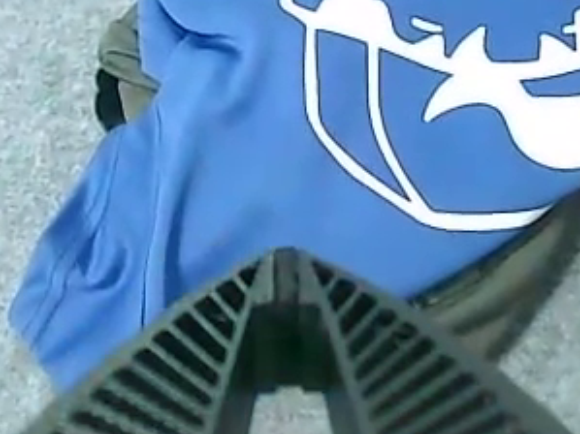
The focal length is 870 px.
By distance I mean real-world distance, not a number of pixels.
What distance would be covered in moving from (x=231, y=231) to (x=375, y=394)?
187 millimetres

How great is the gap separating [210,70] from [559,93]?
120mm

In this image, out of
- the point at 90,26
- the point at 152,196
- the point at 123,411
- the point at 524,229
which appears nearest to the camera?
the point at 123,411

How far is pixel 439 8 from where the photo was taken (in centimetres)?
28.0

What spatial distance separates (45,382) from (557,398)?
0.191m

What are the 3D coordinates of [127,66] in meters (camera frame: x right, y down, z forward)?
(-0.067, -0.061, 0.358)

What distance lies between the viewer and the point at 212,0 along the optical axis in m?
0.328

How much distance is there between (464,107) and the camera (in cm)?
27.2

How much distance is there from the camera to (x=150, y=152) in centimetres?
32.4

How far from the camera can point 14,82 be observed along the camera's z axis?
45.7cm

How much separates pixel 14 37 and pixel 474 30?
291 mm

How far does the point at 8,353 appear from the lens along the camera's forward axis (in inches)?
14.43

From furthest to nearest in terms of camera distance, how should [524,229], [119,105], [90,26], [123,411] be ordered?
[90,26] > [119,105] > [524,229] > [123,411]

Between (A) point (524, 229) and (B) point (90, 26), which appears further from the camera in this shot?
(B) point (90, 26)

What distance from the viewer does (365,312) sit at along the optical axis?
118 mm

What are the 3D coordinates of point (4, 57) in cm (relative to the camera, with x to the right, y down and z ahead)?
(-15.1, -8.5, 47.2)

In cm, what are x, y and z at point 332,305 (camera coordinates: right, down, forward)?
(0.6, 1.2, 11.9)

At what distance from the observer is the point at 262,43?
29.2 centimetres

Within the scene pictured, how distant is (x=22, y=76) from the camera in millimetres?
457

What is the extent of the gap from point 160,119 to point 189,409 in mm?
230

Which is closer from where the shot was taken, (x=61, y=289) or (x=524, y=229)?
(x=524, y=229)

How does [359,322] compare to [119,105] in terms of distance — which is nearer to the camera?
[359,322]

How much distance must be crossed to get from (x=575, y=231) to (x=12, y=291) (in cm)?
23.3
